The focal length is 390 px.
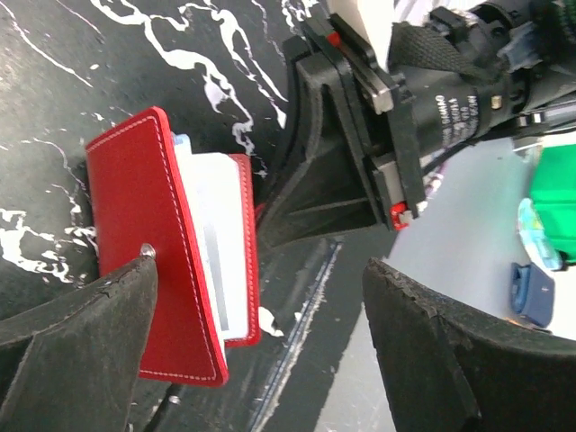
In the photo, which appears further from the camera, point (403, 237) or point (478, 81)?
point (403, 237)

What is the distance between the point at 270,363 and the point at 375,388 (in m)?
0.12

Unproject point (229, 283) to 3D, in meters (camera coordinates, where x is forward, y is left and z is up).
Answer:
(0.191, 0.029, -0.033)

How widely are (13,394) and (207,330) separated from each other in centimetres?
8.8

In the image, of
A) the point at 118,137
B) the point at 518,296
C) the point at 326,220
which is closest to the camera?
the point at 118,137

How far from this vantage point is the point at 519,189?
0.62 m

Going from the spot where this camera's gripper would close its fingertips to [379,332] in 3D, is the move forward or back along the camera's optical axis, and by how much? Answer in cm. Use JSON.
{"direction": "back", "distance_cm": 1.9}

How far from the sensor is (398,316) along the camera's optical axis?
0.11 m

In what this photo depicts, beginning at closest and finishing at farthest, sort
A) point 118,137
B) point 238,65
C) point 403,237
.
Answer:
point 118,137
point 238,65
point 403,237

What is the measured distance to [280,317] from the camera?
0.27m

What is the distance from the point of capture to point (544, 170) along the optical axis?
0.65 m

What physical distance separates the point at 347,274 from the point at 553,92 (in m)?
0.18

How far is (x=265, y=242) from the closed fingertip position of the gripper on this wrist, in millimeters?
86

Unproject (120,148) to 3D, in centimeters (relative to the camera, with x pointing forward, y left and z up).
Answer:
(15.5, 6.9, 2.7)

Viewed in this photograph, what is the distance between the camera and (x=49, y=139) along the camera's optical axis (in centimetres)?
17.5

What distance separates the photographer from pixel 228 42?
0.824ft

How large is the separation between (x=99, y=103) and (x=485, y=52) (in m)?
0.18

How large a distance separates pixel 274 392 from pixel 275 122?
0.18 m

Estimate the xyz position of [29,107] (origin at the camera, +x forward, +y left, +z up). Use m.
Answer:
(0.170, 0.119, 0.050)

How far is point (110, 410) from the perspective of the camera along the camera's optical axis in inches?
3.99

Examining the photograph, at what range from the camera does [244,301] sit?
198 millimetres

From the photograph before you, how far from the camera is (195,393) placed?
220 mm

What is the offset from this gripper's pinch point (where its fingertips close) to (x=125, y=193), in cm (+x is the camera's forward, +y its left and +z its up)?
(0.9, 5.6, 2.9)

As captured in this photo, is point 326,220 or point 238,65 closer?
point 326,220

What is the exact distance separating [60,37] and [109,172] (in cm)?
7.9

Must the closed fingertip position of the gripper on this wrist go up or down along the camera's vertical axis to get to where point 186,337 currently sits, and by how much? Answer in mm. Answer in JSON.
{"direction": "down", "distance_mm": 29}

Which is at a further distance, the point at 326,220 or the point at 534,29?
the point at 326,220
